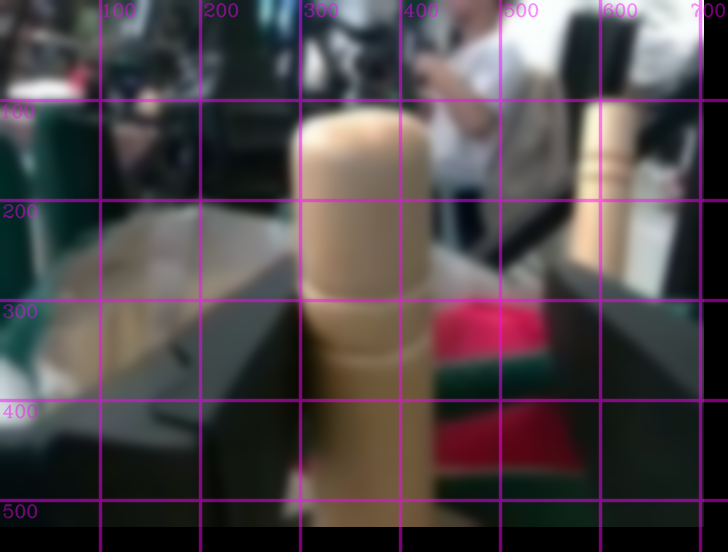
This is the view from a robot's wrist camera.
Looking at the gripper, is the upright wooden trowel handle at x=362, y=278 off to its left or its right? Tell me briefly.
The upright wooden trowel handle at x=362, y=278? left.

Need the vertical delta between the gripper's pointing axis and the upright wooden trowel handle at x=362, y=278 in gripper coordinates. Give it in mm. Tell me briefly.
Nudge it 15 millimeters up.

